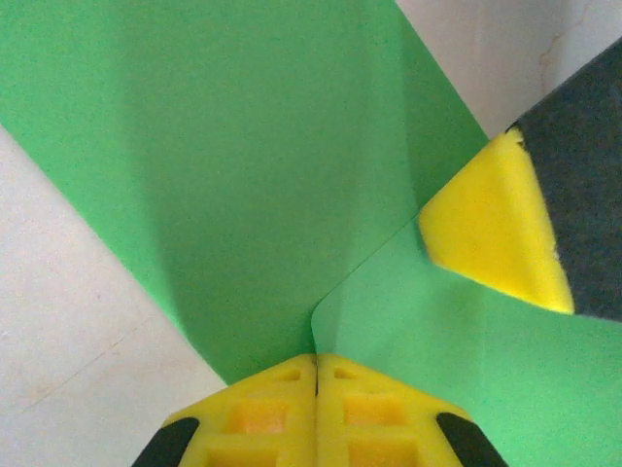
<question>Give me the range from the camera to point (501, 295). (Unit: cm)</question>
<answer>About 11.0 centimetres from the camera.</answer>
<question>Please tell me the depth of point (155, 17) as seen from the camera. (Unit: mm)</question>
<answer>Depth: 91 millimetres.</answer>
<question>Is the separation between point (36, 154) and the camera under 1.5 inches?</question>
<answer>No</answer>
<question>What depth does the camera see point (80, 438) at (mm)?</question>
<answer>About 83 millimetres from the camera.</answer>
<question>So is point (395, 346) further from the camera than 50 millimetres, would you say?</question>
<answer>Yes</answer>
